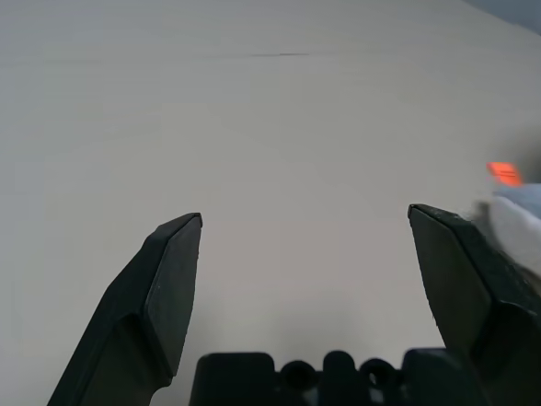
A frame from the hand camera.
Camera-to-point [534, 318] range?
[a] 0.300 m
[b] 0.069 m
[c] 0.143 m
[b] 0.069 m

Which is nearer to us in this shot, point [515, 404] or point [522, 203]?
[a] point [515, 404]
[b] point [522, 203]
[a] point [515, 404]

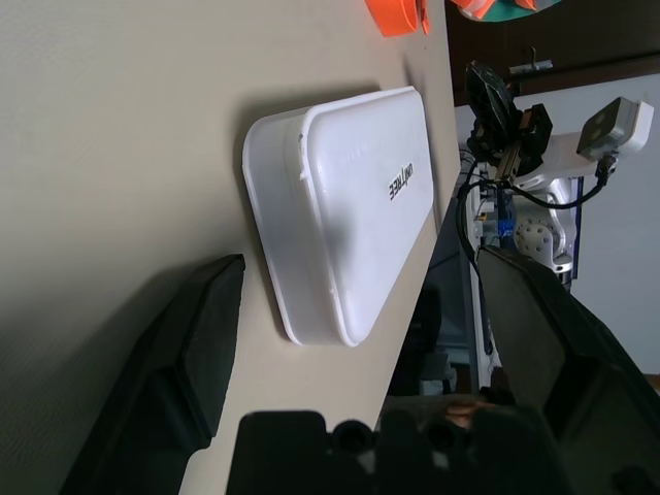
Camera-to-point [415, 138] range?
[a] 0.176 m
[b] 0.254 m
[c] 0.122 m
[b] 0.254 m

Which is nearer to us in this shot, point [375, 246] or point [112, 418]?
[a] point [375, 246]
[b] point [112, 418]
[b] point [112, 418]

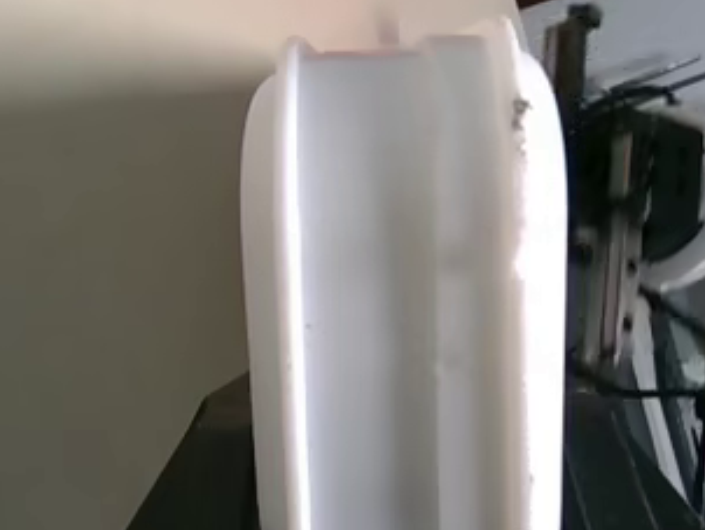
Camera-to-point [351, 183] range?
[a] 0.152 m
[b] 0.278 m
[c] 0.083 m
[c] 0.083 m

